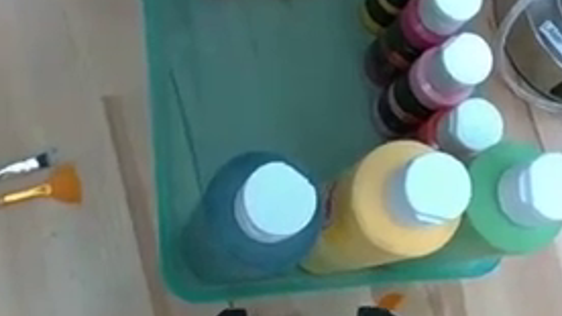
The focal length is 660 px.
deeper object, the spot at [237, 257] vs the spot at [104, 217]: The spot at [104, 217].
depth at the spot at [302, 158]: 41.7 cm.
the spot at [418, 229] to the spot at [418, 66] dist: 12.7 cm.
